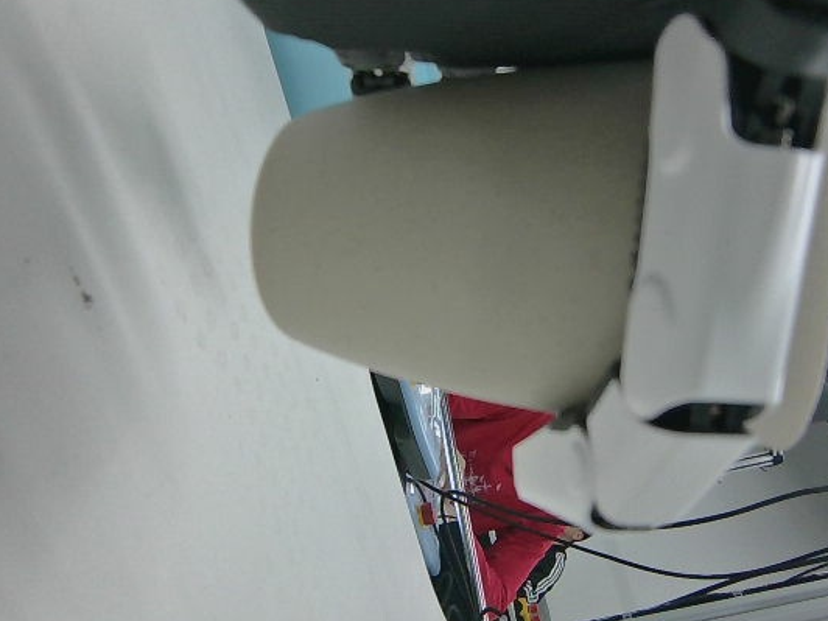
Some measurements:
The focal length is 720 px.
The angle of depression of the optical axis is 7°.
